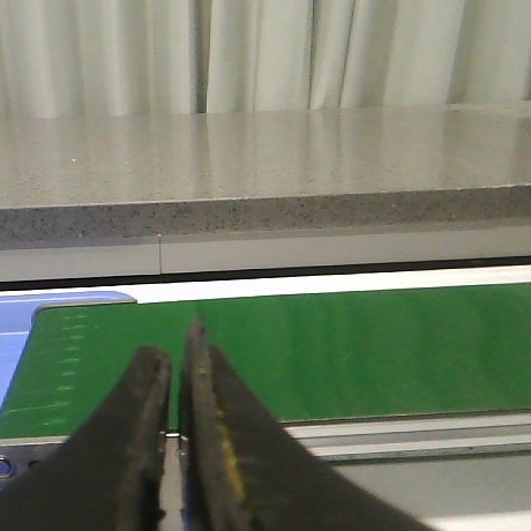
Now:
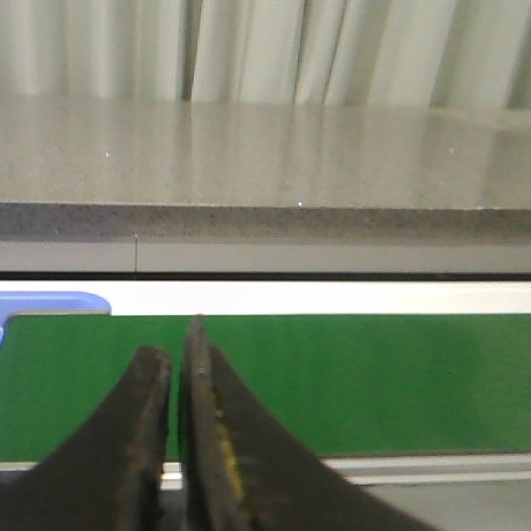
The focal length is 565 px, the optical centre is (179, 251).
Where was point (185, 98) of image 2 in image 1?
[200, 111]
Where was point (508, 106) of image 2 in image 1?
[529, 97]
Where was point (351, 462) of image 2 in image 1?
[397, 427]
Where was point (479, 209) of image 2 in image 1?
[510, 186]
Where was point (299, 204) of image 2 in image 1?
[322, 193]
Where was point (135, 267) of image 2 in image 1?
[162, 269]
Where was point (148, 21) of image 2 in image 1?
[160, 39]
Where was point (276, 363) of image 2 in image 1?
[310, 338]
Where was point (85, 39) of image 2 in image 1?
[100, 61]
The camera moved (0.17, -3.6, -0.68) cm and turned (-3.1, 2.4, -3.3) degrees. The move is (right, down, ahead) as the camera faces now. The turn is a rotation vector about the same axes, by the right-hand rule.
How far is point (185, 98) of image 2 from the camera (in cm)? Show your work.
Same point in image 1: (200, 111)
Lens distortion: small
With the camera's turn undone = (200, 111) rotated by (3.1, -2.4, 3.3) degrees = (185, 79)
Shift in y = 79 − 98 = -19 px
Pixels from centre = 79 − 251 = -172 px
Depth = (focal length × move down − pixels from centre × move ahead) / shift = (565 × (-3.6) − (-172) × (-0.68)) / (-19) = (-2034 − 116.96) / (-19) = -2150.96 / (-19) = 113.2 cm
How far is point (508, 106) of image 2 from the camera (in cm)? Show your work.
Same point in image 1: (529, 97)
Lens distortion: small
With the camera's turn undone = (529, 97) rotated by (3.1, -2.4, 3.3) degrees = (511, 88)
Shift in y = 88 − 106 = -18 px
Pixels from centre = 88 − 251 = -163 px
Depth = (focal length × move down − pixels from centre × move ahead) / shift = (565 × (-3.6) − (-163) × (-0.68)) / (-18) = (-2034 − 110.84) / (-18) = -2144.84 / (-18) = 119.2 cm
